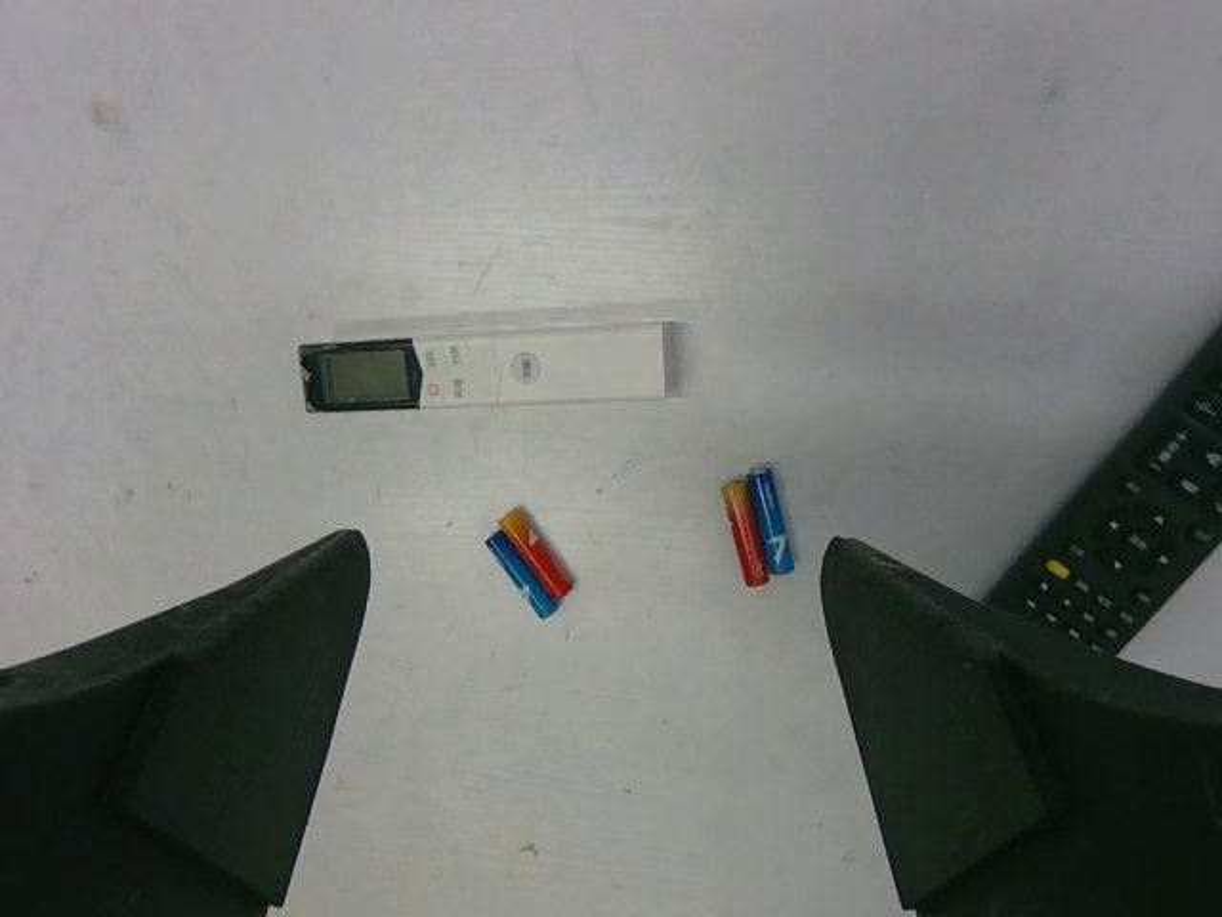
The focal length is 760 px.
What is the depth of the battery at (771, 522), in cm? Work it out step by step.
Actual span ~ 4.5 cm
Edges: (758, 466), (783, 574)
Span in pixels = sqrt((783 - 758)**2 + (574 - 466)**2) = 111 px
Depth = focal length * actual span / span in pixels = 760 * 4.5 / 111 = 30.8 cm
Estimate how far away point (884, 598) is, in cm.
11.6
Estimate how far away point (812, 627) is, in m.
0.314
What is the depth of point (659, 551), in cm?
31.9
